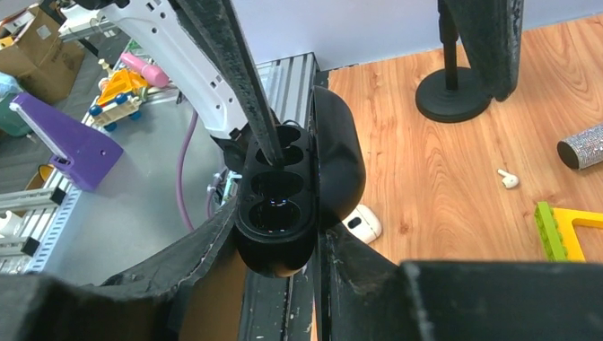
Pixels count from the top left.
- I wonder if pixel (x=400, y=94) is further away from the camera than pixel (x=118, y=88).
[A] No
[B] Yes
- A
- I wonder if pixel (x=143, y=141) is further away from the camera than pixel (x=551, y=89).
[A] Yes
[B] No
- A
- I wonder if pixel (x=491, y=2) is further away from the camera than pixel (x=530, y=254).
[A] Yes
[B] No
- B
